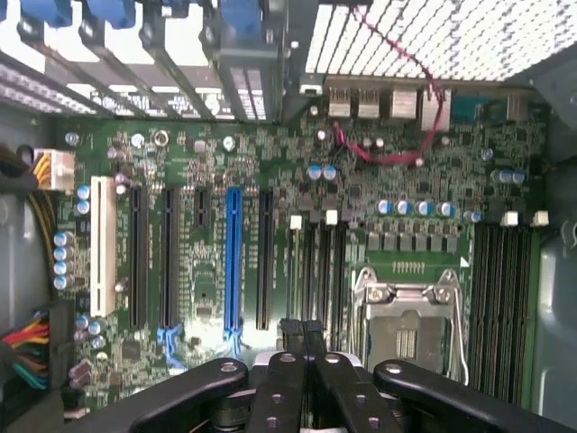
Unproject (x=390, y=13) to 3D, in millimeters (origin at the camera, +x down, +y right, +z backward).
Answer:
(-76, 38, -128)

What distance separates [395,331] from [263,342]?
0.288ft

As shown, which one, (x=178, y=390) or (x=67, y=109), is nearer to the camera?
(x=178, y=390)

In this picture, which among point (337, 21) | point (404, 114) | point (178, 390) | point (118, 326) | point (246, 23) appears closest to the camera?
point (178, 390)

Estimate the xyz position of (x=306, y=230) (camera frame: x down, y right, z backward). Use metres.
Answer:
(0.006, 0.012, -0.231)

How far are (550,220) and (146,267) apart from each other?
0.268 m

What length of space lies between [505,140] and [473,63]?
85 mm

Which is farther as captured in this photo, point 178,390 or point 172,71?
point 172,71

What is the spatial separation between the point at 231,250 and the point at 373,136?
0.386 ft

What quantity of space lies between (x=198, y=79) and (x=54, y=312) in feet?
0.542

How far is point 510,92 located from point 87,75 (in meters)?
0.226

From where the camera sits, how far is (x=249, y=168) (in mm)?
231

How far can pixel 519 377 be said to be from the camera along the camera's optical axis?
0.787 ft

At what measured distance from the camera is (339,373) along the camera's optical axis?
9.8 cm

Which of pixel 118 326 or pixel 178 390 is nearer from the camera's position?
pixel 178 390

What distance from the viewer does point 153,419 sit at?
0.078 m

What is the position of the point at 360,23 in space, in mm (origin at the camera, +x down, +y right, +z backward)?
(-77, 28, -138)

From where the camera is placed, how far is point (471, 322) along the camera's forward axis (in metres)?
0.239

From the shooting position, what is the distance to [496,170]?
0.770ft

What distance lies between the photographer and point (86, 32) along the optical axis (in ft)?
0.388

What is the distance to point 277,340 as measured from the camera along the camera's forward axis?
232 mm

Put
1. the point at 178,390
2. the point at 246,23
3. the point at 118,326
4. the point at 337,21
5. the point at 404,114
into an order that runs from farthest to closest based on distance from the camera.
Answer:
the point at 118,326, the point at 404,114, the point at 337,21, the point at 246,23, the point at 178,390

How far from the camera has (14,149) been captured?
201 millimetres
